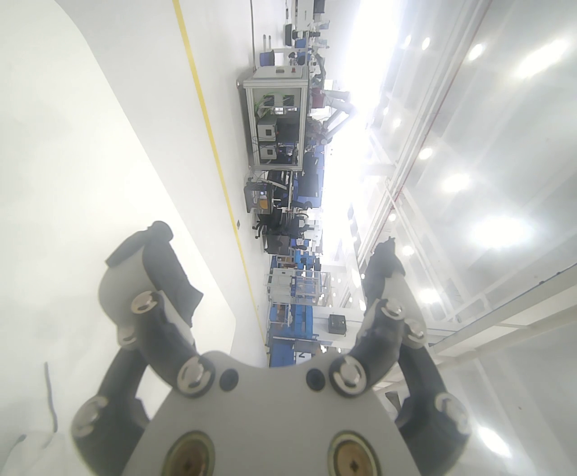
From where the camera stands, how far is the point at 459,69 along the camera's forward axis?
4190 mm

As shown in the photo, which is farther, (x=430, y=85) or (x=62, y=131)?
(x=430, y=85)

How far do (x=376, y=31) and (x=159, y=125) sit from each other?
6.966 meters

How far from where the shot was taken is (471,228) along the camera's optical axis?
3.813m

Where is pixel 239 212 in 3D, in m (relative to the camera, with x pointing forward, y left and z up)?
(3.033, 0.582, 0.355)

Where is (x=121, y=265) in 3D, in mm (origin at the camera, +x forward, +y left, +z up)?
(91, 70, -13)

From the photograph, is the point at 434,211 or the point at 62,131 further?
the point at 434,211

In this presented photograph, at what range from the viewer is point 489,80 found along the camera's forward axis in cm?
362.7

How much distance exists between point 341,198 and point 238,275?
456.5cm

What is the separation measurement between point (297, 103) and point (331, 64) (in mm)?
4444

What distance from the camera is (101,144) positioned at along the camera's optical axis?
0.304 metres

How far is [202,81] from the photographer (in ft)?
5.637

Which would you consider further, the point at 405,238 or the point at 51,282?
the point at 405,238

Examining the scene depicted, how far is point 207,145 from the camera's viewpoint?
6.135 ft

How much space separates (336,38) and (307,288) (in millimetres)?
6950

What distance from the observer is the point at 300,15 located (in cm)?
574.1

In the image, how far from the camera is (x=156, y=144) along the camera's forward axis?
1278 mm

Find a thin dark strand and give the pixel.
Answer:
[48, 392]
